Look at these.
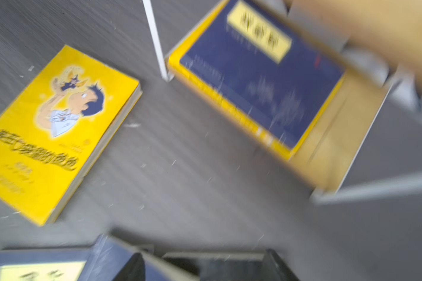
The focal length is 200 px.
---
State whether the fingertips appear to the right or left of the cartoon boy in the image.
right
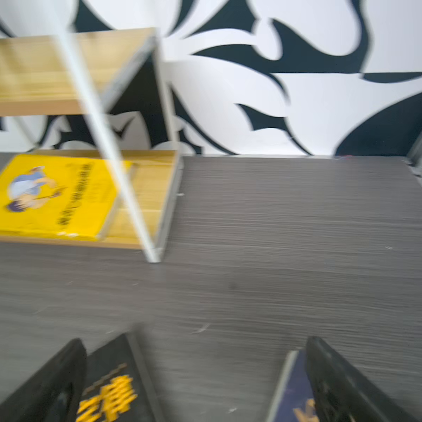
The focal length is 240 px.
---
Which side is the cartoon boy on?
left
